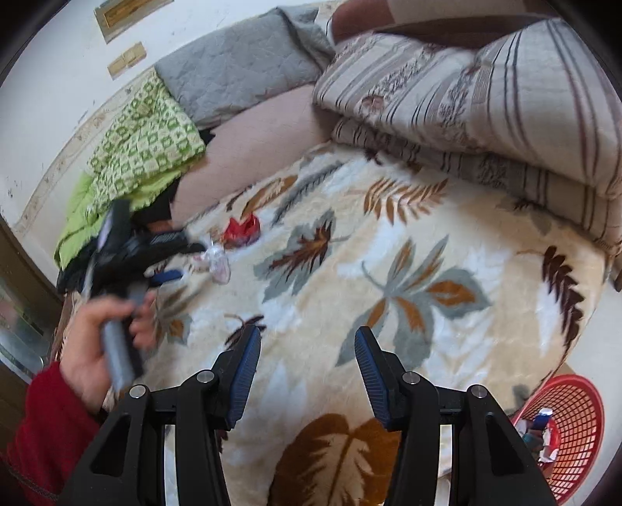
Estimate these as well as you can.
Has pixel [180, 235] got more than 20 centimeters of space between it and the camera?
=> yes
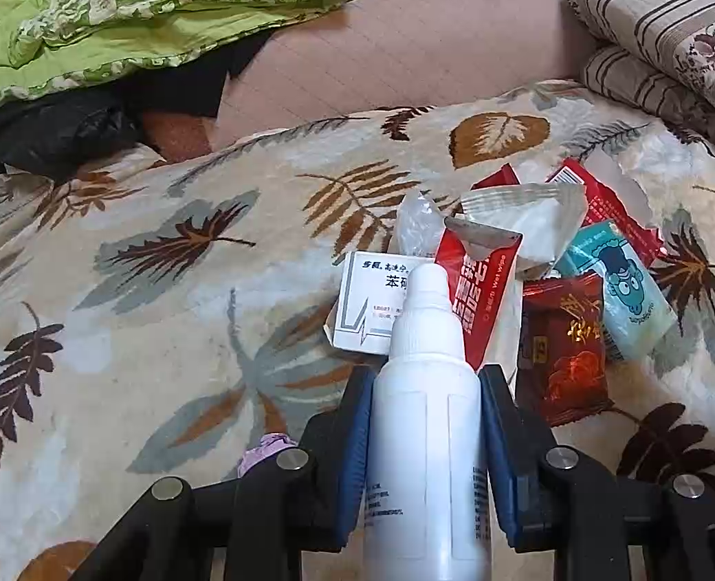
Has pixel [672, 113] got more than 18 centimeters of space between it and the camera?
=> yes
